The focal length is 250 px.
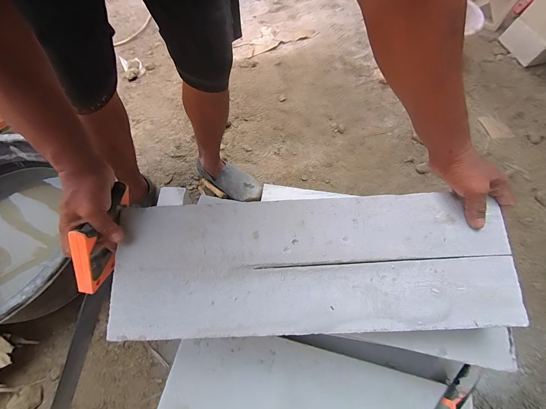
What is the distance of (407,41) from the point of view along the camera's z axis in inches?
12.17

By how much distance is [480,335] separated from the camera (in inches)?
15.67

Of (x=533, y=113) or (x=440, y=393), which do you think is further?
(x=533, y=113)

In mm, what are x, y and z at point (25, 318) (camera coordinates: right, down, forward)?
(-560, 257, 564)

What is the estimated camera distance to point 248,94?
107.4cm

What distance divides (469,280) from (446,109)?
0.799 ft

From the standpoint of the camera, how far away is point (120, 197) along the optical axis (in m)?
0.395

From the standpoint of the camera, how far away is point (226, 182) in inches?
33.21

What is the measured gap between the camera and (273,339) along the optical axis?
0.534 meters

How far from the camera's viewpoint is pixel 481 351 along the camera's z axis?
395mm

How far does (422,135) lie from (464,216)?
0.141m

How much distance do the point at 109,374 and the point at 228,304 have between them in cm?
53.2

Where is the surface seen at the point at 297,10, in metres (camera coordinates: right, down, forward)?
(0.136, -1.080, 1.385)

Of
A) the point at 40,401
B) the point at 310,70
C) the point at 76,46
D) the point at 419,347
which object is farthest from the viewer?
the point at 310,70

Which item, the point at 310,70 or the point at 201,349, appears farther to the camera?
the point at 310,70

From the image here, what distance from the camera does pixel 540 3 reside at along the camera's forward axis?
1040 mm

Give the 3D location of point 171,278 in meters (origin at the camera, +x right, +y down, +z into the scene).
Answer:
(-0.151, 0.111, 0.374)

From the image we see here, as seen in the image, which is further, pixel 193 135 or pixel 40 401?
pixel 193 135

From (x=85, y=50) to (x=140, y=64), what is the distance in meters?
0.906

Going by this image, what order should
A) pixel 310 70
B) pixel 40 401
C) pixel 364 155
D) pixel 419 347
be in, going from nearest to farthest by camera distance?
pixel 419 347 < pixel 40 401 < pixel 364 155 < pixel 310 70

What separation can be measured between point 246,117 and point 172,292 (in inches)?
32.50

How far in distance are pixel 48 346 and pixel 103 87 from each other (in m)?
0.675

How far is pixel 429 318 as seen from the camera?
34.9 centimetres
